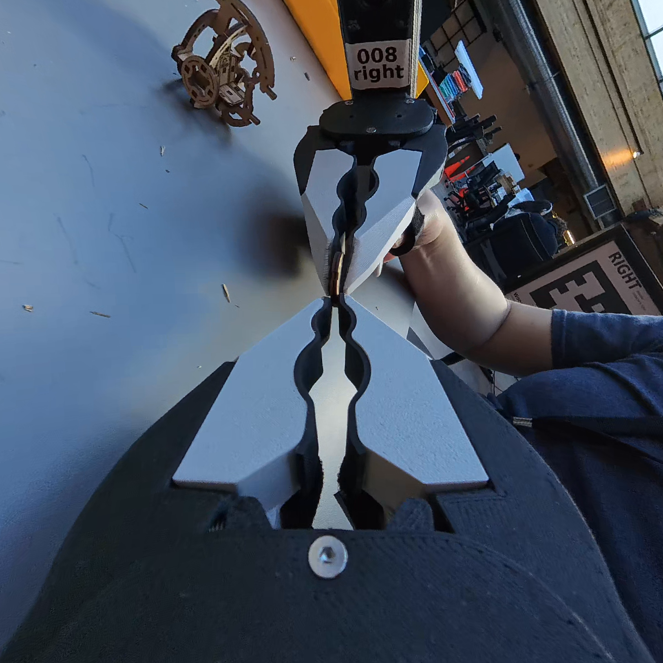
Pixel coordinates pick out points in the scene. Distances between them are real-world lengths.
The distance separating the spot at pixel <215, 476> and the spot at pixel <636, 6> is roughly 807.2 cm.
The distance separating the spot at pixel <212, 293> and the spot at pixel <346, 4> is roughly 17.1 cm.
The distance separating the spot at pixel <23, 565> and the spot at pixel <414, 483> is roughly 9.2 cm.
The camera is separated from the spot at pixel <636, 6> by 469.9 cm.
